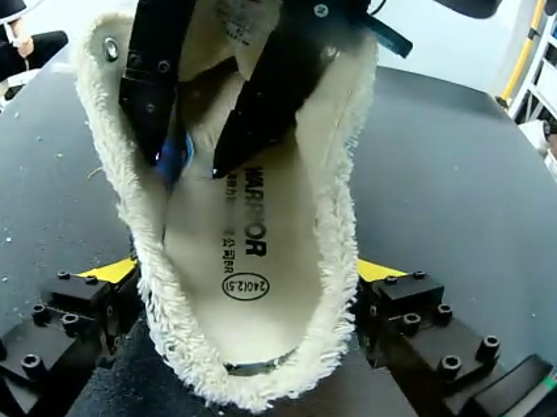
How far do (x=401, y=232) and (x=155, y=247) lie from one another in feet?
0.445

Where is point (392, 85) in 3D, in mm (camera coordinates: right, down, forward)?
(134, -132, 274)

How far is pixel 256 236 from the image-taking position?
0.358 ft

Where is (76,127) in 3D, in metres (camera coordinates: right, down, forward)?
(-0.151, -0.056, 0.161)

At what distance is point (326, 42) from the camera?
8.5 centimetres

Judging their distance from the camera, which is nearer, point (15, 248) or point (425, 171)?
point (15, 248)

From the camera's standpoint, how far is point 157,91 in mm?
91

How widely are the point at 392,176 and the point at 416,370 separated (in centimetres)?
15.1

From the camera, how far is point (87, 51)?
7.2 centimetres

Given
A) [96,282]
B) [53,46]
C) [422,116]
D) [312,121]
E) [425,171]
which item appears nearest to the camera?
[96,282]

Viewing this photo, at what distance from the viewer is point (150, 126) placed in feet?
0.326

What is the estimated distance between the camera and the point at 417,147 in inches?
8.28

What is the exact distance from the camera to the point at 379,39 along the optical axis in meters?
0.086

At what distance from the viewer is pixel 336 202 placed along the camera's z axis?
0.286 feet

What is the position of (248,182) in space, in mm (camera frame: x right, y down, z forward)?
(-13, -11, 122)

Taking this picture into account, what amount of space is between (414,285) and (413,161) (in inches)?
5.79

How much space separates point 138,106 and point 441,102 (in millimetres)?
321

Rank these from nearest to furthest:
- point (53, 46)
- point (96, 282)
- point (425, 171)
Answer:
point (96, 282), point (425, 171), point (53, 46)

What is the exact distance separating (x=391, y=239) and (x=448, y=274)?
0.046 meters

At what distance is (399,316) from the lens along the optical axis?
71 millimetres

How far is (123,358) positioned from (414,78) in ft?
1.304

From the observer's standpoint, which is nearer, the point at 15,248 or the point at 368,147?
the point at 15,248

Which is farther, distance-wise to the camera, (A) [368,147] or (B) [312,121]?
(A) [368,147]
